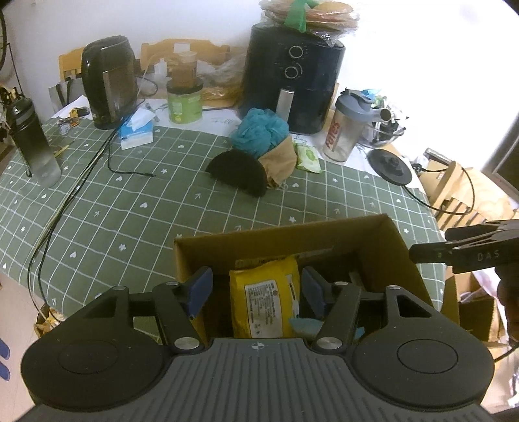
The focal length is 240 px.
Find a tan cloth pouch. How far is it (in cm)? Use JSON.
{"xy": [281, 164], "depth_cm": 51.2}
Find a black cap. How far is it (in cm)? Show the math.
Position in the image: (238, 172)
Edges: (212, 159), (267, 182)
Apparent size = sqrt((267 - 212)^2 + (182 - 159)^2) = 60 px
Real size ≈ 11.4 cm
Depth = focal length * real size / apparent size = 240 * 11.4 / 60 = 45.6 cm
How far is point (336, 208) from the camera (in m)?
0.485
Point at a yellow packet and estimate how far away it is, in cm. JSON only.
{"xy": [264, 299], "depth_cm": 23.7}
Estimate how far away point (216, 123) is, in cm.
60.9
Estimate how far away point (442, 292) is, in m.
0.394
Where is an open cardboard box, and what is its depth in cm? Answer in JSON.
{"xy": [373, 240], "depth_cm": 29.5}
